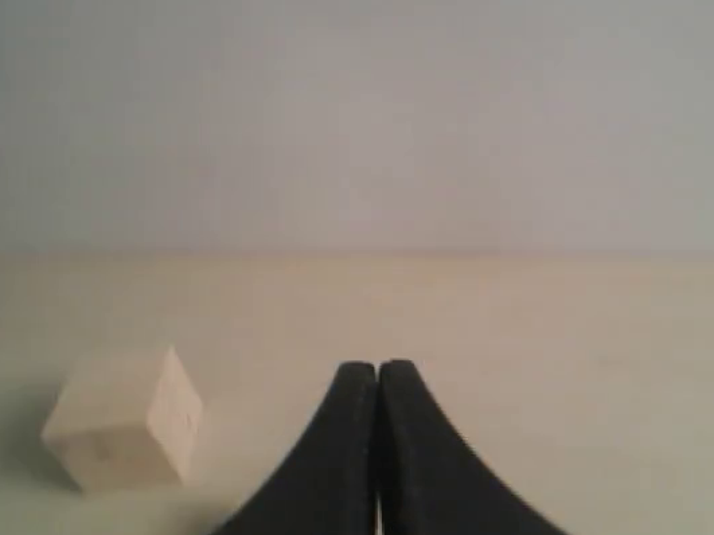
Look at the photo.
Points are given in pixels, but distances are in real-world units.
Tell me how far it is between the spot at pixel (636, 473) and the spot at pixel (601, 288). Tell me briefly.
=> Just about 196mm.
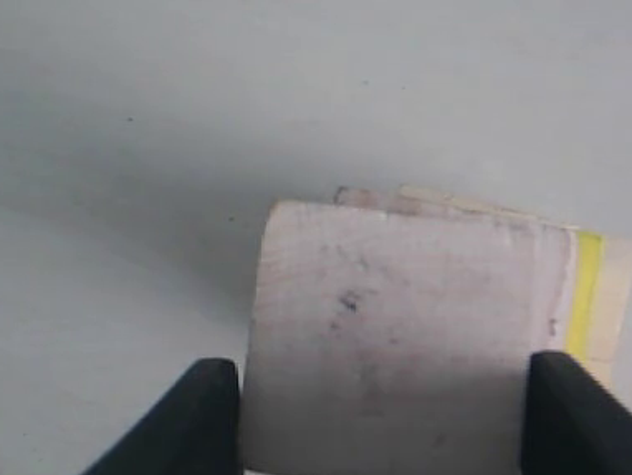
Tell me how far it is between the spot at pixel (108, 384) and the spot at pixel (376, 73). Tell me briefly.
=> Just about 192mm.
